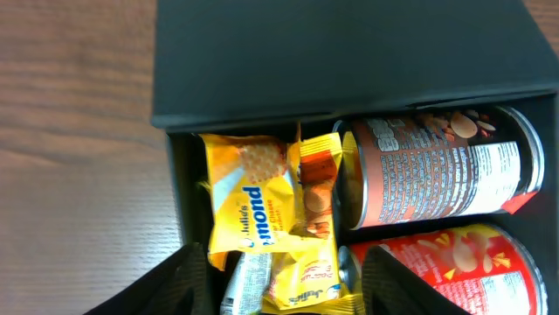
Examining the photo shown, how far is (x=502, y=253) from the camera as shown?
0.541 ft

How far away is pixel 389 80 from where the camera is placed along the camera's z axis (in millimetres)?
130

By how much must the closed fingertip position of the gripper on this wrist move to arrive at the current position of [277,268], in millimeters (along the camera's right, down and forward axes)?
(-2, 35, 81)

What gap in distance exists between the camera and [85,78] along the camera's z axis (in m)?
0.19

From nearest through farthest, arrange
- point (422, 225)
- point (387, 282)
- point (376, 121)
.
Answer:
point (387, 282) → point (376, 121) → point (422, 225)

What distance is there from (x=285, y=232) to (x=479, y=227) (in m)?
0.13

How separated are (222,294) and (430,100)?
16.5 centimetres

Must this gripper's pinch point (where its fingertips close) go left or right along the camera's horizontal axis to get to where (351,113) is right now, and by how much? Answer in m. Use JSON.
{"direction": "right", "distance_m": 0.035}

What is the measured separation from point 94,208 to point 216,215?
0.12 meters

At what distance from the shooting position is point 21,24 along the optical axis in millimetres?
185

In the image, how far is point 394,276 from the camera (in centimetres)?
7.0

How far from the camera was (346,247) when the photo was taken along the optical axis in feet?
0.58

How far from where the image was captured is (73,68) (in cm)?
19.0

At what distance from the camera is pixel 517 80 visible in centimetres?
13.3

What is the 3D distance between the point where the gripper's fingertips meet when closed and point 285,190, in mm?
47

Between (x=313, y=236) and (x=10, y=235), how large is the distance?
210mm

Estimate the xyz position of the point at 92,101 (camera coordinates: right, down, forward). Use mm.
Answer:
(-130, -38, 193)

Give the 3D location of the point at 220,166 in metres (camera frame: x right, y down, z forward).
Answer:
(-0.030, 0.004, 0.139)

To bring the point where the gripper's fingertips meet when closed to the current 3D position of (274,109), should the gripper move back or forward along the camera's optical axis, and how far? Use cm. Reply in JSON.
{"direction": "forward", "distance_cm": 3.0}

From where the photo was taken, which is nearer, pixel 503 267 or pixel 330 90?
pixel 330 90

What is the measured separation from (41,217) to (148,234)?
0.240 feet

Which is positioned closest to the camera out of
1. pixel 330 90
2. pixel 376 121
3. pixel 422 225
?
pixel 330 90

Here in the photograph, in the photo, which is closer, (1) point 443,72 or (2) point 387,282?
(2) point 387,282

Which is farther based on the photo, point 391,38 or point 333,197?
point 333,197

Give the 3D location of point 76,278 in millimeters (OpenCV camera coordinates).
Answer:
(-148, 87, 202)

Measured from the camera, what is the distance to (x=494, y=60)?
134mm
